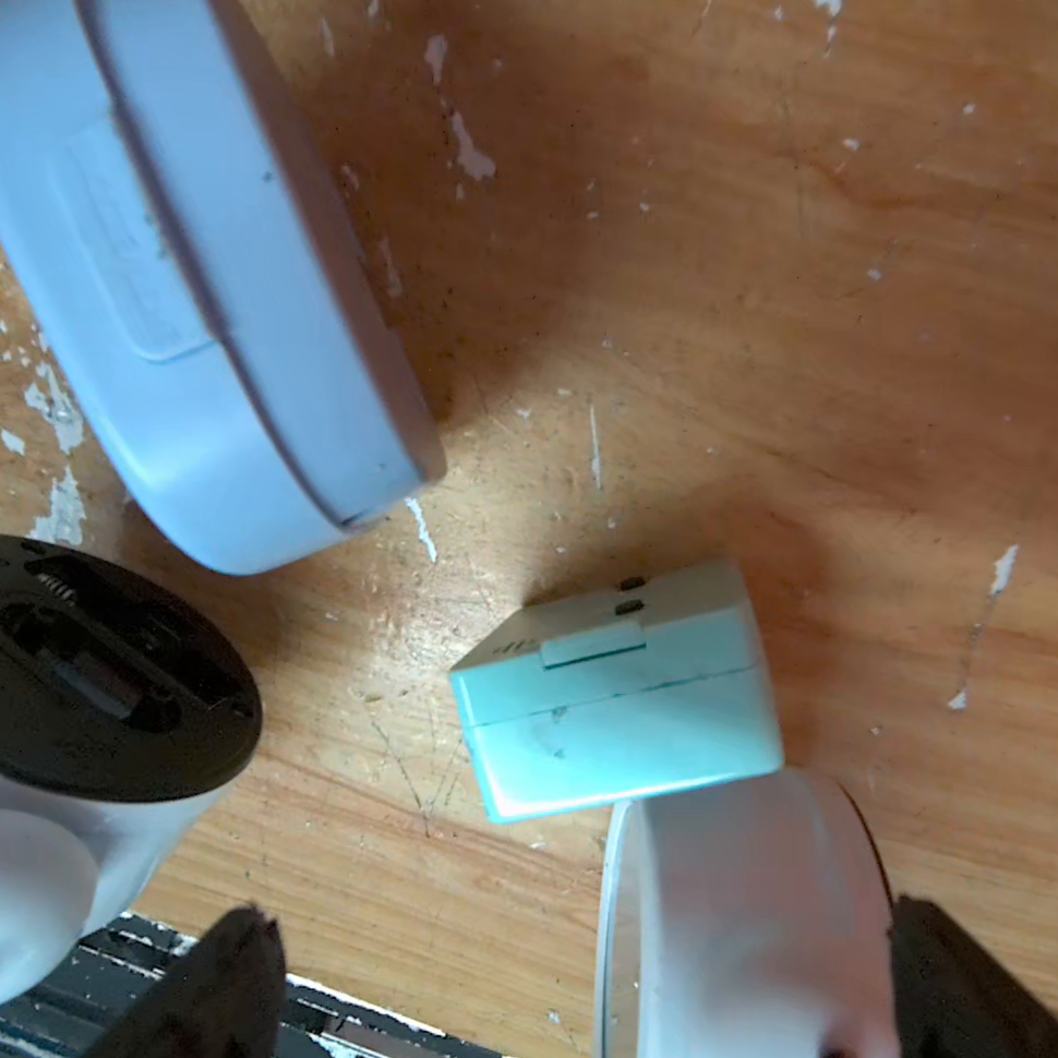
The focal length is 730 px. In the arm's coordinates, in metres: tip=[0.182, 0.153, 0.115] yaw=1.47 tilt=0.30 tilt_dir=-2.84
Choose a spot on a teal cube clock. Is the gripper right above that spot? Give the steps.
Teal cube clock: pixel (613, 693)
Going straight down, the gripper lands at: (614, 765)
Gap right in the picture ≈ 0.000 m
Gap up in the picture ≈ 0.013 m
Picture right, in the arm's axes = (cos(yaw), sin(yaw)) = (cos(1.47), sin(1.47)) = (0.101, 0.995)
Picture up, in the arm's axes = (-sin(yaw), cos(yaw)) = (-0.995, 0.101)
Move = gap right · picture right + gap up · picture up = 0.000 · (0.101, 0.995) + 0.013 · (-0.995, 0.101) = (-0.013, 0.001) m
Goal = tip + move = (0.182, 0.153) + (-0.013, 0.001) = (0.169, 0.154) m
Distance to move = √((-0.013)² + 0.001²) = 0.013 m
Lined up (within 0.02 m)? 0.013 < 0.02, so yes
